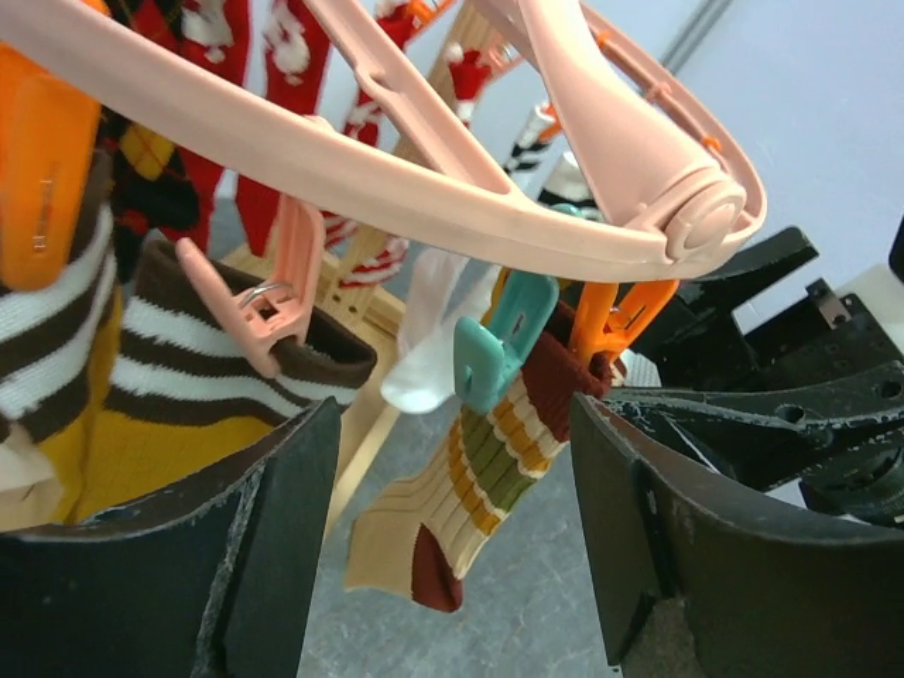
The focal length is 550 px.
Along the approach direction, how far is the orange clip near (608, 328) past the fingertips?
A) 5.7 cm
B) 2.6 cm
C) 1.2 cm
A) 5.7 cm

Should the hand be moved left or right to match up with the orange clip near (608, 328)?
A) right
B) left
A) right

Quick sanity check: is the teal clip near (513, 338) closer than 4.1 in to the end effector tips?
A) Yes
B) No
A) Yes

